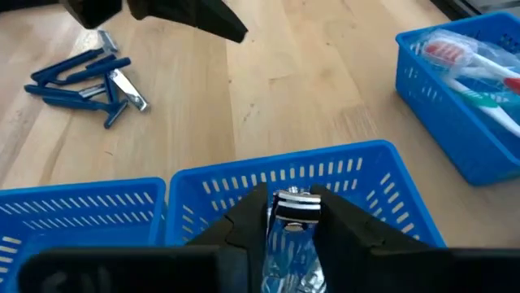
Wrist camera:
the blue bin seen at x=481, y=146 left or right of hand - Right
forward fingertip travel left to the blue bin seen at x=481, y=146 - 0.078 meters
